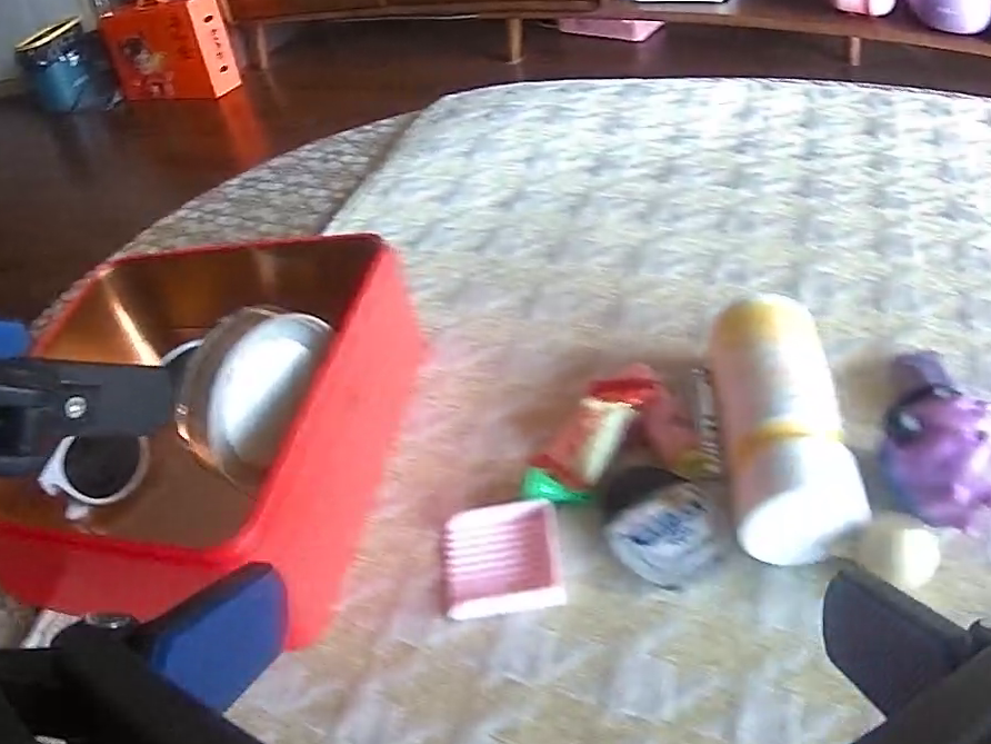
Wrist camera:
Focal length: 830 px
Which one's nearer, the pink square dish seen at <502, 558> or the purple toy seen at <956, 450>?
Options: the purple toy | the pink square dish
the purple toy
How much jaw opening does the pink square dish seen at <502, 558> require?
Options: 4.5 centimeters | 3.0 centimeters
4.5 centimeters
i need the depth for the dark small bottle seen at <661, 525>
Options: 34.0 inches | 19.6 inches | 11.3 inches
11.3 inches
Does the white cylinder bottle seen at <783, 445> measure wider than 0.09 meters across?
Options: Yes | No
No
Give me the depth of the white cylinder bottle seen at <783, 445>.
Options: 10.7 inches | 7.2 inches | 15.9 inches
10.7 inches
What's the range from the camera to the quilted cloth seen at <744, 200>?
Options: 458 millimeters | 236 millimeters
458 millimeters
